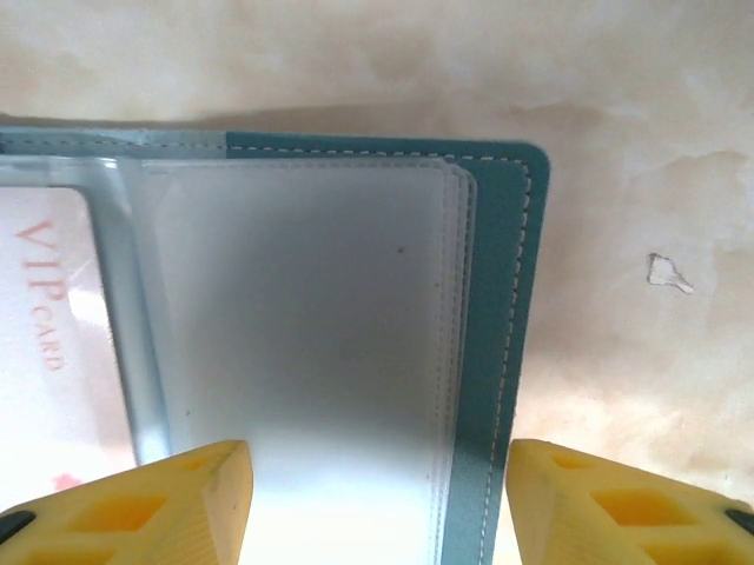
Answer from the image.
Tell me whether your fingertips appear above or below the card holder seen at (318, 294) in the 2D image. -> The fingertips appear below the card holder seen at (318, 294) in the 2D image.
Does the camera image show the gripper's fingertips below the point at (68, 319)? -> Yes.
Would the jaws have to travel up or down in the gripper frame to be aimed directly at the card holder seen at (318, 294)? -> Move the gripper up.
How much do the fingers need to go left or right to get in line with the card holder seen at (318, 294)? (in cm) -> Approximately 1.2 centimeters to the left.
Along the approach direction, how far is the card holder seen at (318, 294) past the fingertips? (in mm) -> 15 millimeters from the fingertips.
